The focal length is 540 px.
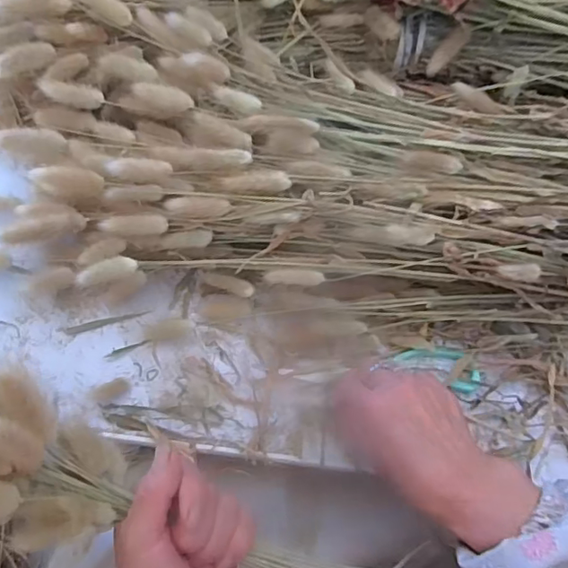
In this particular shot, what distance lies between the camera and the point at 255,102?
436mm

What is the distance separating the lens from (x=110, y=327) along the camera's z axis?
468 mm

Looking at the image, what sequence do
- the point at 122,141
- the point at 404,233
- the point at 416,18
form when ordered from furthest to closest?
the point at 416,18, the point at 122,141, the point at 404,233

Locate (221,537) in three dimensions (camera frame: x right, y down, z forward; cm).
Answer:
(-3.7, 14.7, 29.4)

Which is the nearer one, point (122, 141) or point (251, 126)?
point (251, 126)

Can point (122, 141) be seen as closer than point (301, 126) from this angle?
No

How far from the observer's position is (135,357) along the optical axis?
45.3 centimetres

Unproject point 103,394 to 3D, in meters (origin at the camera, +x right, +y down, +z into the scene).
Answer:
(-0.152, 0.093, 0.433)

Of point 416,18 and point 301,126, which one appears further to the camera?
point 416,18

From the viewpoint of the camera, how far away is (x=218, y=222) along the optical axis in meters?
0.434

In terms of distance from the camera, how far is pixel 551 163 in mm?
446

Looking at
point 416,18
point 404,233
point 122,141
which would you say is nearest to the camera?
point 404,233

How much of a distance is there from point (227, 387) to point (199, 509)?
165 mm

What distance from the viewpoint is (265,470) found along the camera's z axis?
1.370ft

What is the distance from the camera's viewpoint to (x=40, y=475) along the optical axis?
0.275m

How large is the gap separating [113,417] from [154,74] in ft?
0.951

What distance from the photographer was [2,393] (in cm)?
26.7

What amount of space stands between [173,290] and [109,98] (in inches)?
7.16

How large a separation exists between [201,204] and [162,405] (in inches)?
6.53

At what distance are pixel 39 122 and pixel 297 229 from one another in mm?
257

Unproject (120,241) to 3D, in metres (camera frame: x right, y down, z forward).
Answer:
(-0.134, -0.032, 0.437)

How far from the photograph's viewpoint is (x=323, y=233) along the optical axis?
43.7cm

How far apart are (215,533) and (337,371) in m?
0.190
